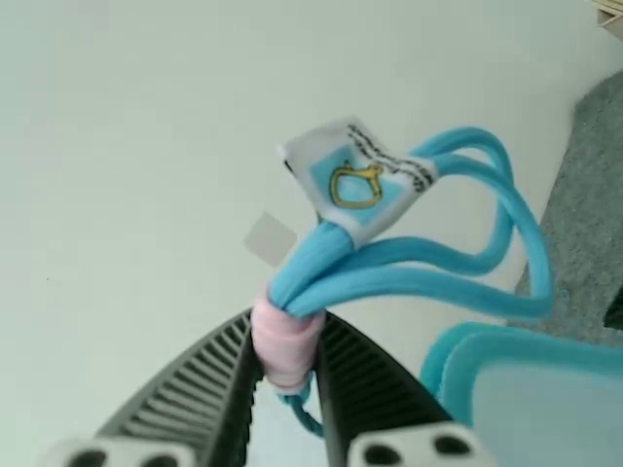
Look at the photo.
[INFO] lens-to-pixel x=297, y=327 distance: 0.104 m
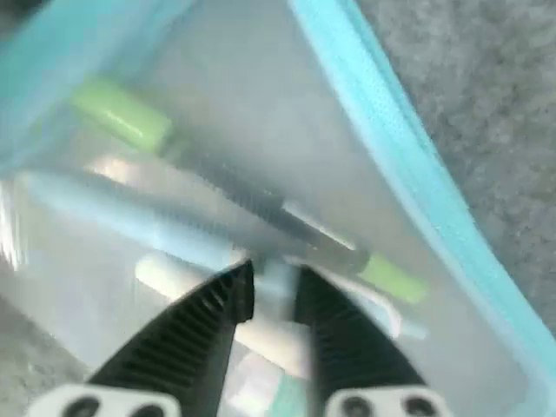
[INFO] lens-to-pixel x=434, y=62 distance: 0.115 m
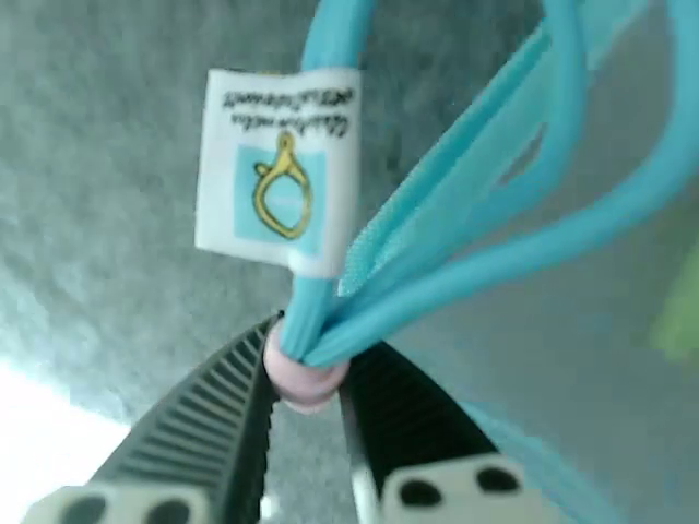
[INFO] lens-to-pixel x=78, y=198 distance: 0.179 m
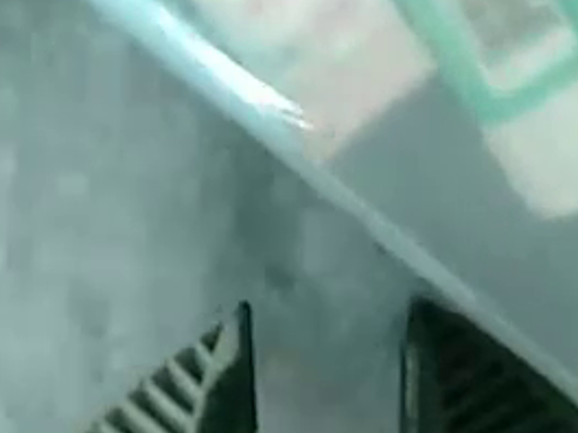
[INFO] lens-to-pixel x=174, y=372 distance: 0.113 m
